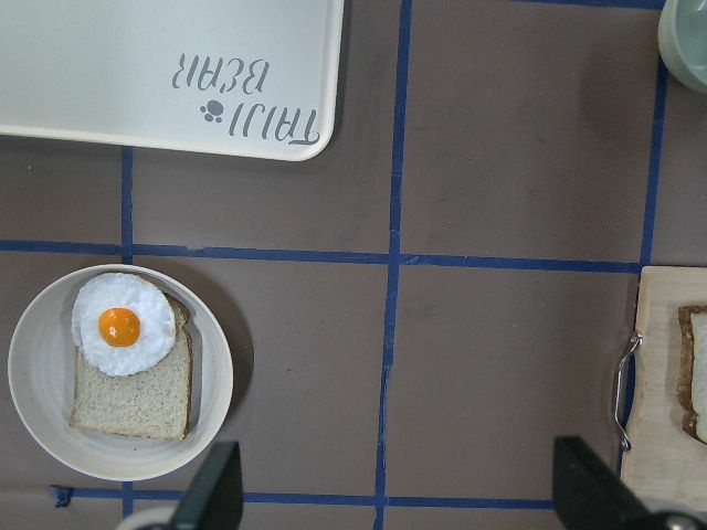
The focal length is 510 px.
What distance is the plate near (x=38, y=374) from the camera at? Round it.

18 inches.

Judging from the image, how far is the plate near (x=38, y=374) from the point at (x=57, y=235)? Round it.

5 inches.

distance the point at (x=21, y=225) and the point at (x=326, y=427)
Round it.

13 inches.

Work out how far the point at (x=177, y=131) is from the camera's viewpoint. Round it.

18 inches.

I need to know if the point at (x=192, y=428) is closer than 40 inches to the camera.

Yes.

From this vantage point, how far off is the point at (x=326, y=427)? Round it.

19 inches.

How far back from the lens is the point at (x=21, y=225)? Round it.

18 inches.

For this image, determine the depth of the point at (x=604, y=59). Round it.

18 inches.

